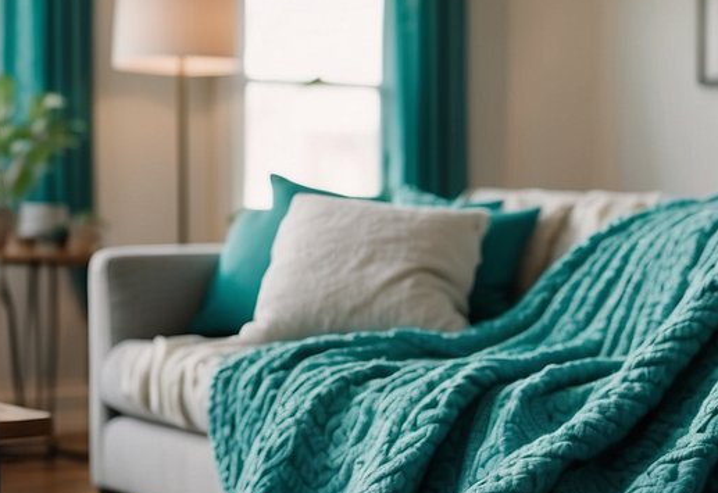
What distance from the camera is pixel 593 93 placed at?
6.27 m

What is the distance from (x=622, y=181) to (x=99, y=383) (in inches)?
114

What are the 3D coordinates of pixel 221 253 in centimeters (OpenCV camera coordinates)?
(-33, 2, 396)

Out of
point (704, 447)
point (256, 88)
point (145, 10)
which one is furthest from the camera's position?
point (256, 88)

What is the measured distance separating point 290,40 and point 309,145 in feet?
1.30

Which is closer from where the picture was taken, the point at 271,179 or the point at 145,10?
the point at 271,179

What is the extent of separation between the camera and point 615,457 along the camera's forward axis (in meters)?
2.49

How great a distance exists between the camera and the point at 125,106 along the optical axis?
5.81 metres

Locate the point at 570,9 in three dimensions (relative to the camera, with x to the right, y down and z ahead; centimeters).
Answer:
(80, -90, 634)

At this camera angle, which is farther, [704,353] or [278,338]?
[278,338]

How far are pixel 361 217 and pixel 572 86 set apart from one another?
2821 mm

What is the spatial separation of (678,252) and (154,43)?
8.15 ft

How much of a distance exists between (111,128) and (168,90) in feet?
0.88

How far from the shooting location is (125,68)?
5.42m

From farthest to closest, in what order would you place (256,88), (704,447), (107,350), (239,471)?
(256,88) → (107,350) → (239,471) → (704,447)

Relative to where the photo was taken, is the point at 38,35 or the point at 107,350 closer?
the point at 107,350

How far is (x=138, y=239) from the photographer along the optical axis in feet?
19.3

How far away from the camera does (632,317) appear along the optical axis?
119 inches

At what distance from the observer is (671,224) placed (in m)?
3.20

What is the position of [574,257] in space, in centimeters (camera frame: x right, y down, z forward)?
(43, 2, 336)

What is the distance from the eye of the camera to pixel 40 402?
18.0ft

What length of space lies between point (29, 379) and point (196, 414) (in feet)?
7.77

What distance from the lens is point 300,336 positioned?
11.5 feet
